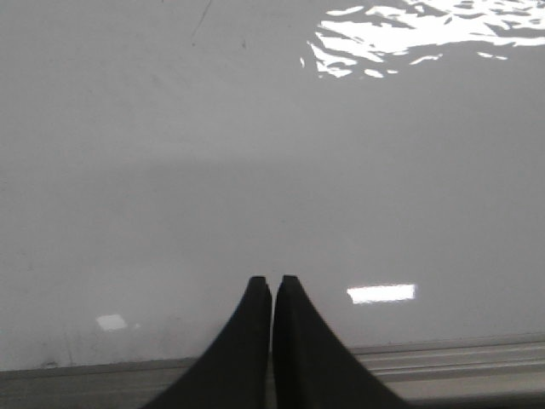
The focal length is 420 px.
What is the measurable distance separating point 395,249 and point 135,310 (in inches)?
4.01

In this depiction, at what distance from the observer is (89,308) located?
0.164m

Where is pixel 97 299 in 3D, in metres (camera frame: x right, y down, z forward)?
(-0.068, 0.043, 0.163)

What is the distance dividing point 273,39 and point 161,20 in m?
0.049

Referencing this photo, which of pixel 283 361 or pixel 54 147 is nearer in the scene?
pixel 283 361

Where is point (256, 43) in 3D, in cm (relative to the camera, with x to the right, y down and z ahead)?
(-0.7, -6.0, 17.4)

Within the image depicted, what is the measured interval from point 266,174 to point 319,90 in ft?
0.130

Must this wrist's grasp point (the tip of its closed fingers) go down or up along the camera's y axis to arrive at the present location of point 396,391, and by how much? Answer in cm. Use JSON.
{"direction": "down", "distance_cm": 3.6}

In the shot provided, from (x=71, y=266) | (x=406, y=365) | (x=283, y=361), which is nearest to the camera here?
(x=283, y=361)

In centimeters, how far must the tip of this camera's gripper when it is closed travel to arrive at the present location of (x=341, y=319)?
4.9

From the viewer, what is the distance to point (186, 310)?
0.530 ft

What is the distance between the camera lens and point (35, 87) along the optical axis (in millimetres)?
178

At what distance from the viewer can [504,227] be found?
0.154 m

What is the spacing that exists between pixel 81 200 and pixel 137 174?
2.4cm

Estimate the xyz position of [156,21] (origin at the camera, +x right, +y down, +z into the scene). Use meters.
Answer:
(-0.049, -0.070, 0.179)

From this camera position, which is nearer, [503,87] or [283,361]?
[283,361]

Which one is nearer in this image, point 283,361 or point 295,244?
point 283,361

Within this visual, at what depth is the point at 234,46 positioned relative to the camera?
0.174m

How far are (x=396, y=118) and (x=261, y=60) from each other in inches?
2.32

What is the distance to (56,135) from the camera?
174 mm

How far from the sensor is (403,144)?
0.162m

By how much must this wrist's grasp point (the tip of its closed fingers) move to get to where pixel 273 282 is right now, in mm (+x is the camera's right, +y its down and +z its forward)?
(1, -9, -9)

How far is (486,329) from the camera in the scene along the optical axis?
0.489 ft

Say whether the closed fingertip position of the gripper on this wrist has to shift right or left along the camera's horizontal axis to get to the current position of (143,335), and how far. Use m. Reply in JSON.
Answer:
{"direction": "left", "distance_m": 0.048}

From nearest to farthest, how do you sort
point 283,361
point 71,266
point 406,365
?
point 283,361 < point 406,365 < point 71,266

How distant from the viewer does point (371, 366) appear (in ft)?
0.480

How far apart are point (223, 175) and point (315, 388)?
11.1cm
